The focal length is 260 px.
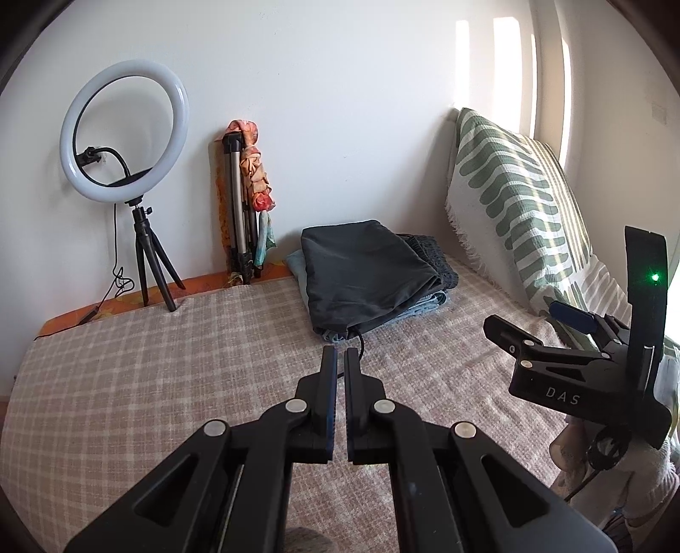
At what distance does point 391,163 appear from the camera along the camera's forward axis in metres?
0.591

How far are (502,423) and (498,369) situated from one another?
0.100 metres

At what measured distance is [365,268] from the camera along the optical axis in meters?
0.480

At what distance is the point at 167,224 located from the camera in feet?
1.525

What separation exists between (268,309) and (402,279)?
0.784 ft

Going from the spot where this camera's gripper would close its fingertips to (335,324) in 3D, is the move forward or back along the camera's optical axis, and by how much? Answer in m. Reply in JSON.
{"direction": "forward", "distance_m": 0.230}

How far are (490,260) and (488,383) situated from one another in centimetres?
35.2

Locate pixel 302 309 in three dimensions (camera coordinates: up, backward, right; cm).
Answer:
(-4.3, -45.7, -6.3)

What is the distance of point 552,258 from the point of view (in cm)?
48.6

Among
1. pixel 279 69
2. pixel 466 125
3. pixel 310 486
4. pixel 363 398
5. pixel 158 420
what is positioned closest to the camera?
pixel 363 398

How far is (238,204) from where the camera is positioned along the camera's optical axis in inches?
17.68

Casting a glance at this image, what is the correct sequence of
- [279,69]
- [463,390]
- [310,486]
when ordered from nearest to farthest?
[310,486] → [463,390] → [279,69]

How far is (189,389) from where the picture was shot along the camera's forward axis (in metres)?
0.298

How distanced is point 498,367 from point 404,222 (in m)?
0.477

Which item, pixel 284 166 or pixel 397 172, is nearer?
pixel 284 166

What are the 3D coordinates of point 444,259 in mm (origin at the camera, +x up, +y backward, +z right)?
(53, -504, 218)

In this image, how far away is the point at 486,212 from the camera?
0.550 metres

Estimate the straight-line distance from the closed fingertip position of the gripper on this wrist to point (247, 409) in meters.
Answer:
0.228

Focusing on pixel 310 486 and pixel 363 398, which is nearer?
pixel 363 398

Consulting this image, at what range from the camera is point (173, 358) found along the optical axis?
33.9 centimetres

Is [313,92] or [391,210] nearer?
[313,92]

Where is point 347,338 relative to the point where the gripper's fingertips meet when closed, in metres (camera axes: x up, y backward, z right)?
(-0.041, -0.236, 0.013)

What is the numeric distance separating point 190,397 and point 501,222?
71.0 cm

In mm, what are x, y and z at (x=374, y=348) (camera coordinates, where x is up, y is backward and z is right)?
(-95, -383, 54)

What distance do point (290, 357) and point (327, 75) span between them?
557mm

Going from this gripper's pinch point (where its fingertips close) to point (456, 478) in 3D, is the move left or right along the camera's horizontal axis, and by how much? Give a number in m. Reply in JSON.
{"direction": "right", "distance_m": 0.032}

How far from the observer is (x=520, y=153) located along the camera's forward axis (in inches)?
20.59
